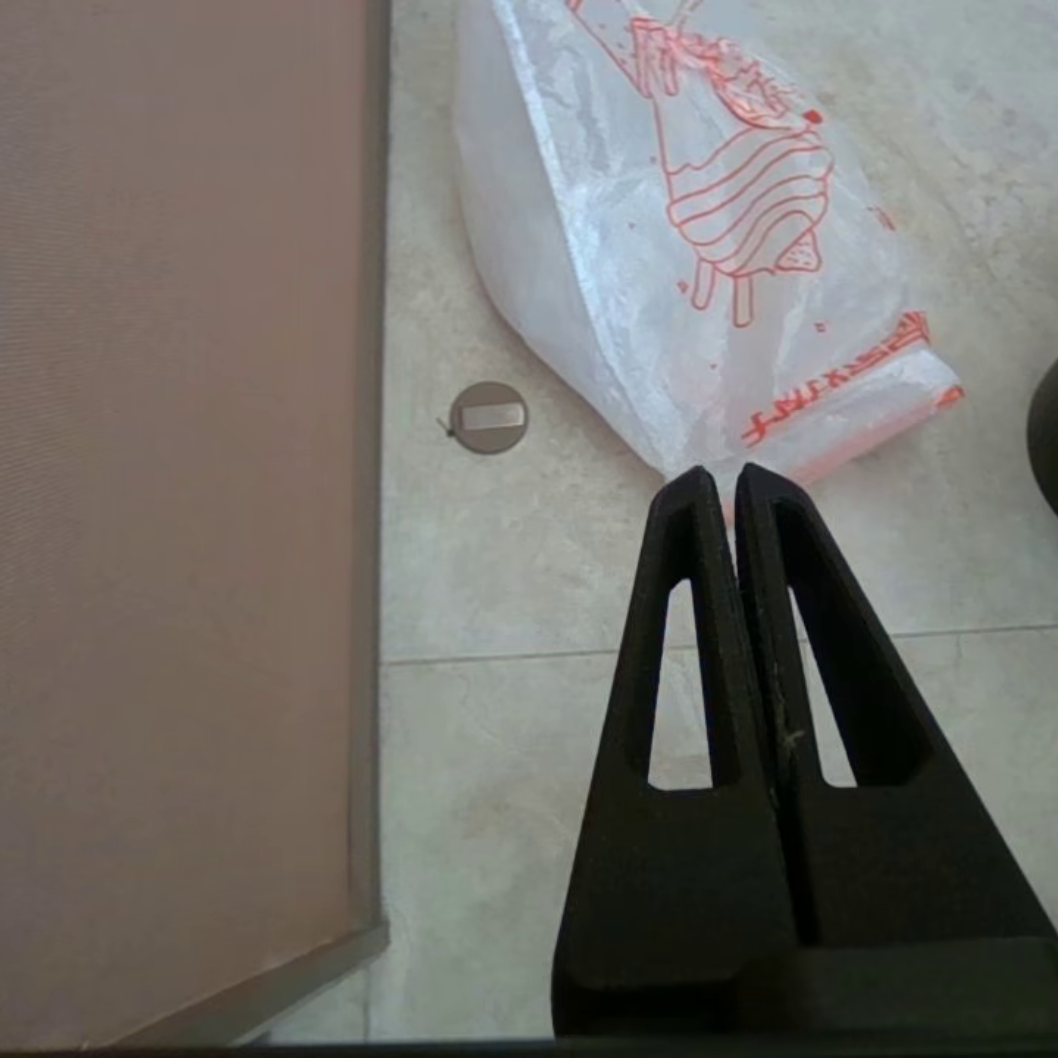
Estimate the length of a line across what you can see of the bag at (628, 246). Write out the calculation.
Actual size ≈ 28.5 cm
Endpoints: (503, 314), (838, 133)
Size in pixels = √((838 - 503)² + (314 - 133)²) = 381 px
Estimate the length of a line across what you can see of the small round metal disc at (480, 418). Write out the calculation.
Actual size ≈ 5.8 cm
Endpoints: (450, 418), (526, 418)
Size in pixels = 526 - 450 = 76 px
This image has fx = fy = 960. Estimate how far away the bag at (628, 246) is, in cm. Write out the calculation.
Depth = focal length · actual size / size in pixels = 960 · 28.5 / 381 = 71.8 cm
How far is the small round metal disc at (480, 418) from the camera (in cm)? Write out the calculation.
Depth = focal length · actual size / size in pixels = 960 · 5.8 / 76 = 73.3 cm
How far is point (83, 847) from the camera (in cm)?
33.8
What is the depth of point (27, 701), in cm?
31.6
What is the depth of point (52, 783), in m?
0.324
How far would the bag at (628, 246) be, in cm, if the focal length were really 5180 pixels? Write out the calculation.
Depth = focal length · actual size / size in pixels = 5180 · 28.5 / 381 = 387.5 cm
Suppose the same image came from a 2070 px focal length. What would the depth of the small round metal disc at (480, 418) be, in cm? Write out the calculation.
Depth = focal length · actual size / size in pixels = 2070 · 5.8 / 76 = 158.0 cm
